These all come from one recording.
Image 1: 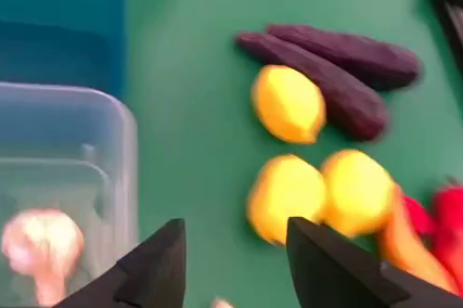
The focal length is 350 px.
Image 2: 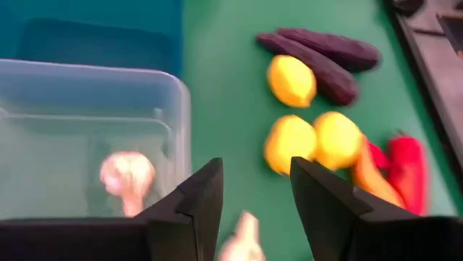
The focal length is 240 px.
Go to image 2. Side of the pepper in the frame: right.
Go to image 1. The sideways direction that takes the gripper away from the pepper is left.
